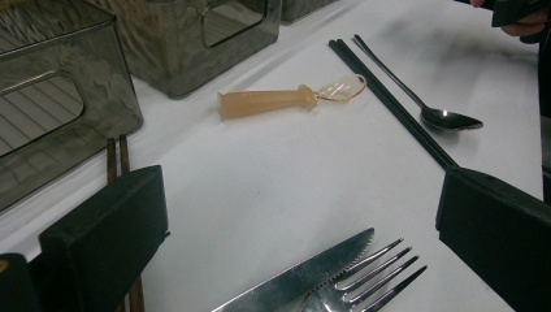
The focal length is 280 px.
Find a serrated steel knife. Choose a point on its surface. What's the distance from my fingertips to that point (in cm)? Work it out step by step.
Where the fingertips would meet: at (299, 174), depth ≈ 11.4 cm
Serrated steel knife: at (296, 281), depth ≈ 14.1 cm
Ahead = object depth - fingertip depth = 14.1 - 11.4 = 2.7 cm
Right of the fingertips ≈ 0.1 cm
Down from the fingertips ≈ 5.5 cm
Distance = √(ahead² + right² + down²) = √(2.7² + 0.1² + 5.5²) = 6.1 cm
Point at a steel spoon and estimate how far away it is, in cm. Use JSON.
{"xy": [448, 120], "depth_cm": 23.2}
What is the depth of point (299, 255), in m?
0.155
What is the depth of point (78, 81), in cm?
14.9
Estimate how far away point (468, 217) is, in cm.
7.5
